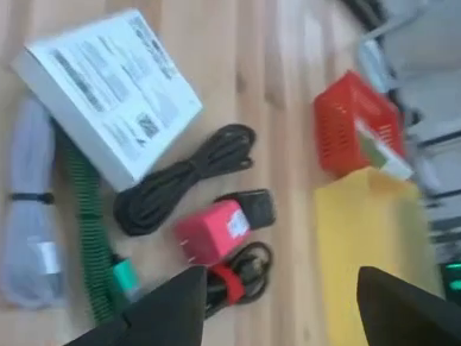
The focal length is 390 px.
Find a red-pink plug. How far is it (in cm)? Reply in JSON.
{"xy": [213, 231], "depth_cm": 25.8}
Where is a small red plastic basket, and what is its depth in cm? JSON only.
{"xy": [347, 104], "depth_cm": 43.1}
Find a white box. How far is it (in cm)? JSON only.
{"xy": [99, 73], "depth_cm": 21.6}
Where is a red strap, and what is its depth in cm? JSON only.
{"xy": [234, 284], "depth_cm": 27.5}
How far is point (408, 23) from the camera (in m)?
0.59
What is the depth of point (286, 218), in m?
0.39
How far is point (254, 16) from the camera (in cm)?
41.7
